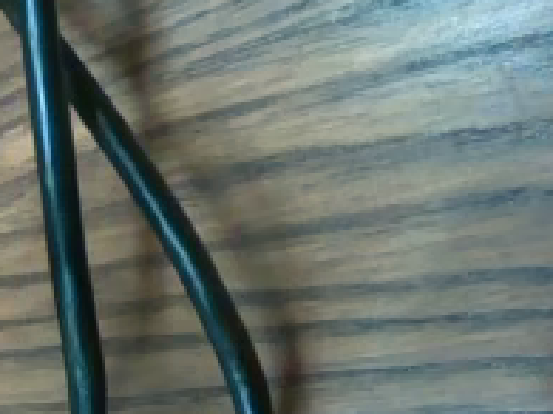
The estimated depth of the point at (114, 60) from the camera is 5.2 in.
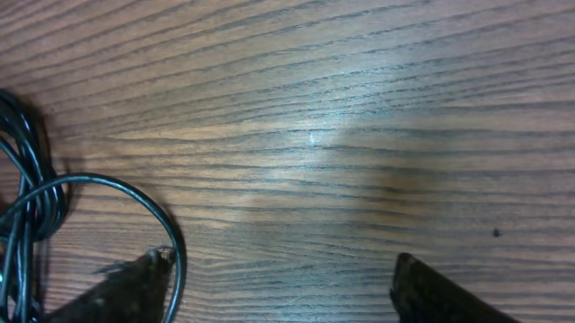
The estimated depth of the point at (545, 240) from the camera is 4.8 in.
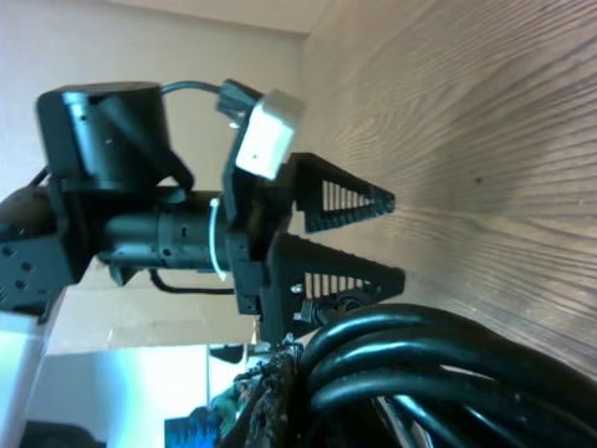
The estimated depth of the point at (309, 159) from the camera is 12.1 in.
